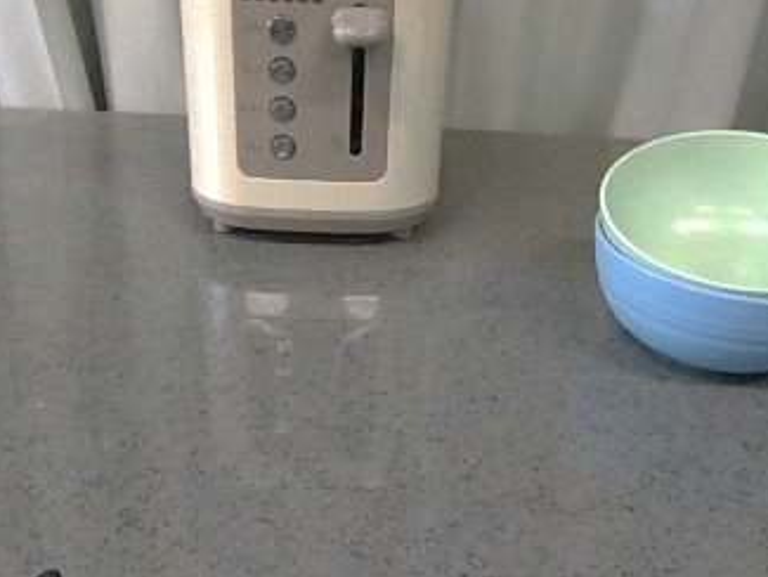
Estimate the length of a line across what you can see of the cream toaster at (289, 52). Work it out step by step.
True span: about 14.1 cm
Edges: (184, 48), (447, 58)
Span in the image = sqrt((447 - 184)^2 + (58 - 48)^2) = 263 px
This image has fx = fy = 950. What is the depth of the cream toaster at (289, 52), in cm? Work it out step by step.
Distance = focal length * true span / span in the image = 950 * 14.1 / 263 = 50.9 cm
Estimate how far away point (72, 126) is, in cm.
75.1
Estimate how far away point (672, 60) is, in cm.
73.6
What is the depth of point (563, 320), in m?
0.495
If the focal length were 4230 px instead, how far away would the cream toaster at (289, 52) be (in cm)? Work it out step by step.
Distance = focal length * true span / span in the image = 4230 * 14.1 / 263 = 226.8 cm
